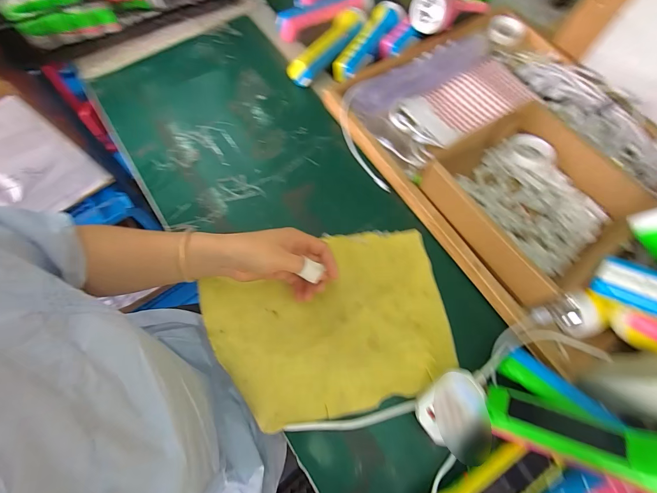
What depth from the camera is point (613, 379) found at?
31.4cm

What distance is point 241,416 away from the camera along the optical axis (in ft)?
1.49

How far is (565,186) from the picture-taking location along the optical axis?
0.45 m

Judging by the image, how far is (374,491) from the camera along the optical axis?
1.089ft

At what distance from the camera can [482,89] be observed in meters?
0.50

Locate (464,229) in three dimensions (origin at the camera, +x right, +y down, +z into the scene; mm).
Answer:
(177, -22, 416)

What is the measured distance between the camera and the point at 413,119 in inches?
18.91

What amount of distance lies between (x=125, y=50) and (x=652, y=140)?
84.5cm

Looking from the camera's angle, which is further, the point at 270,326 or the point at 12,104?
the point at 12,104

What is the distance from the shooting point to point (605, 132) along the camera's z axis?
0.49m

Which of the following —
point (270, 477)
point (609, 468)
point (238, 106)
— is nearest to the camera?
point (609, 468)

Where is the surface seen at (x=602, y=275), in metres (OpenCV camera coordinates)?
(0.287, 0.030, 0.331)

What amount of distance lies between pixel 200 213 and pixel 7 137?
321mm

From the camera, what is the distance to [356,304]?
395 millimetres

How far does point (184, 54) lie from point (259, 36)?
0.428 feet

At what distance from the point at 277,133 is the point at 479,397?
0.44m

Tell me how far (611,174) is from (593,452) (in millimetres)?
340

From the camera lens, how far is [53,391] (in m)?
0.19

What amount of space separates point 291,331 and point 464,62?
49.3 centimetres

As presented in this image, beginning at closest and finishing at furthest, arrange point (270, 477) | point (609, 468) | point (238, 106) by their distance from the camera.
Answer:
1. point (609, 468)
2. point (270, 477)
3. point (238, 106)

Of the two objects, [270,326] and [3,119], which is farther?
[3,119]

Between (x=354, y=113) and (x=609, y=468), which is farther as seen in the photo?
(x=354, y=113)

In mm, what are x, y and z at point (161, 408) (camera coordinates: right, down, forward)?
(-138, 135, 265)
